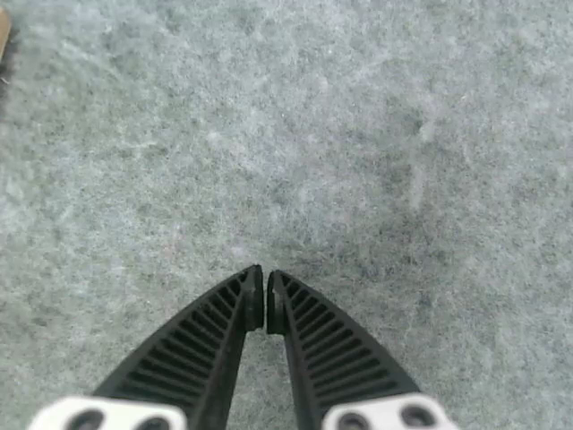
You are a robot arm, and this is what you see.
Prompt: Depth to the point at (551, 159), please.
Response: 19.8 centimetres

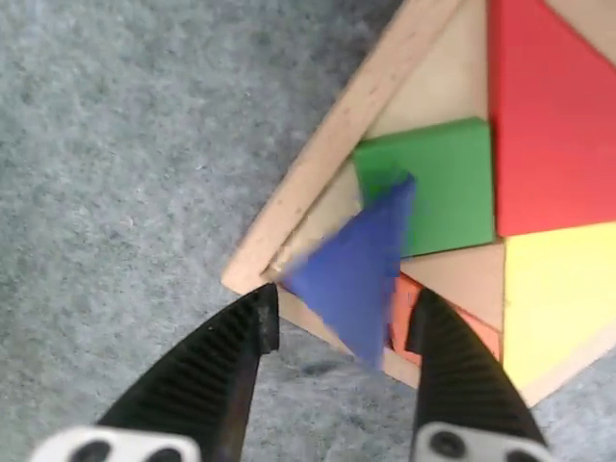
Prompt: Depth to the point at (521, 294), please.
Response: 14.3 centimetres

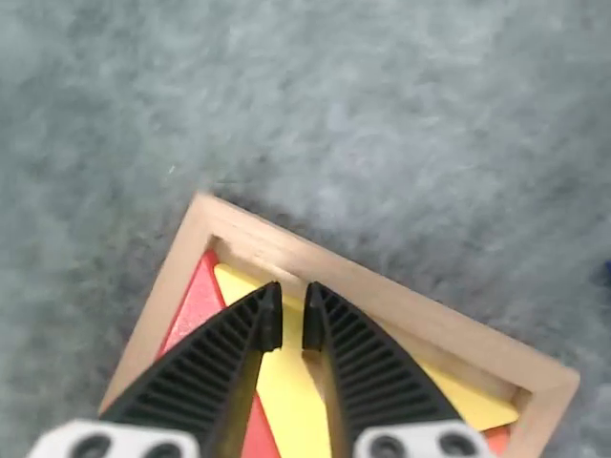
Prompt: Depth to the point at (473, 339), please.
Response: 12.6 centimetres

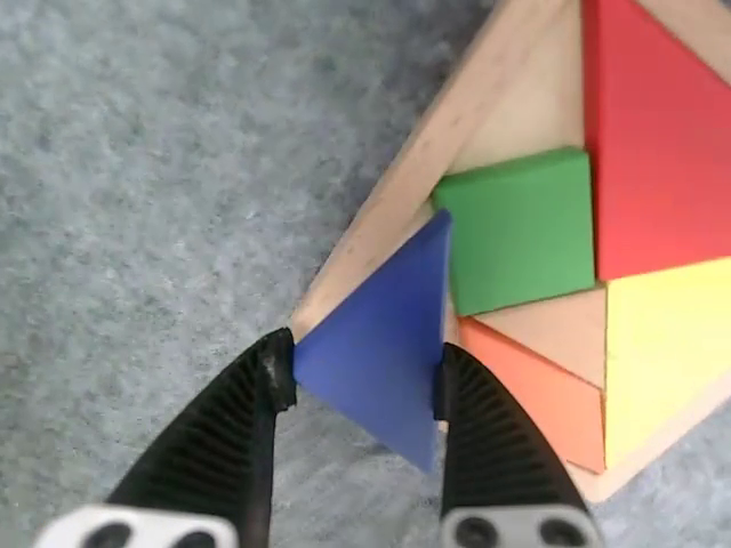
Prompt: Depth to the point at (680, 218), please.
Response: 13.2 centimetres

